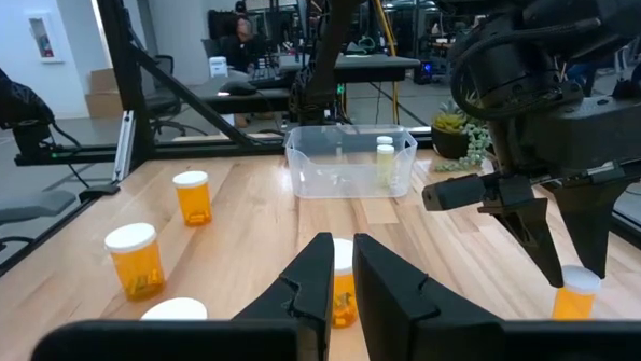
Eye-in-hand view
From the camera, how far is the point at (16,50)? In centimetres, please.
Maybe 378.5 cm.

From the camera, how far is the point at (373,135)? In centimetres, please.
Maybe 63.9 cm.

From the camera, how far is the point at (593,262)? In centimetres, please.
Maybe 26.4 cm.

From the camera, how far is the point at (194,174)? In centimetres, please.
Maybe 47.4 cm.

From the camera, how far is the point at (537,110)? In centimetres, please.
Maybe 24.2 cm.

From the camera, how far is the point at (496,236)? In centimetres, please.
Maybe 42.8 cm.

